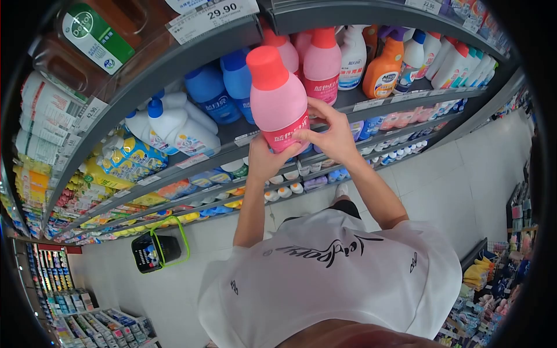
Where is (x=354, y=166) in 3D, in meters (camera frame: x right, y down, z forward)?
(0.151, -0.021, 0.299)

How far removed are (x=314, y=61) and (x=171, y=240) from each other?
217.4 cm

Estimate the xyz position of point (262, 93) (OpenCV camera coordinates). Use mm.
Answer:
(-11, -105, 203)

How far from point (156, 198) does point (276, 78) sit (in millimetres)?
855

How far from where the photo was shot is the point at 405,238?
0.753 feet

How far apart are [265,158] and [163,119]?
0.720 feet

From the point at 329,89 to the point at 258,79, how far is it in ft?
0.795

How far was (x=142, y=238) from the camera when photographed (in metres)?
1.460

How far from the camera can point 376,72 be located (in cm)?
31.7

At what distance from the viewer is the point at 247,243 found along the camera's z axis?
444 mm

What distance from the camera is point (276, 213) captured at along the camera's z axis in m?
1.561

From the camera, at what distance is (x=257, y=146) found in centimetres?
33.2

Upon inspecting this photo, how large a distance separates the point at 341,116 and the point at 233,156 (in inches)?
13.69

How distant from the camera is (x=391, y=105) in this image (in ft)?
1.651

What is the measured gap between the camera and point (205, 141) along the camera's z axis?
0.420m

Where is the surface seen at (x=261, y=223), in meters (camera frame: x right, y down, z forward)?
(-0.025, 0.117, 0.456)

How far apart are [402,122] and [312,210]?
99.3cm

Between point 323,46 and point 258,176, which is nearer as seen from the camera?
point 323,46

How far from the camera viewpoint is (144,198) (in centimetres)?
72.3
